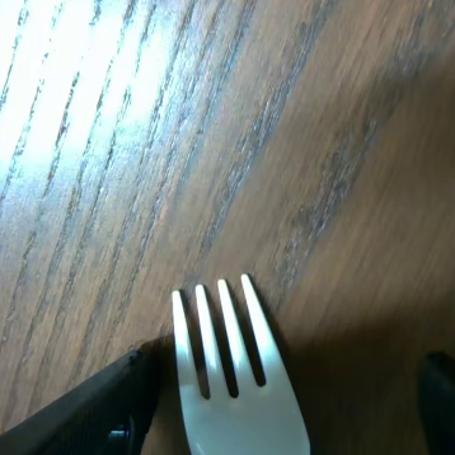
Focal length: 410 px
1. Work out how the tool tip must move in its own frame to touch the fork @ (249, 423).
0.7 centimetres to the left, 1.5 centimetres down, 0.2 centimetres back
